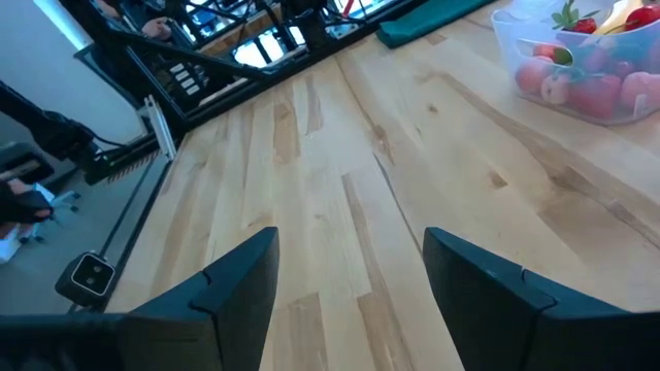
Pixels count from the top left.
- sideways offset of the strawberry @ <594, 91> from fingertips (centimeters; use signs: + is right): +20.6
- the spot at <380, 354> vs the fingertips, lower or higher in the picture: lower
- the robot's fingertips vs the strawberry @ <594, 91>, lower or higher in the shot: lower
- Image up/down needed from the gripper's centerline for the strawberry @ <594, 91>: up
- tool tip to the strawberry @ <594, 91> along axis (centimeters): 18.7
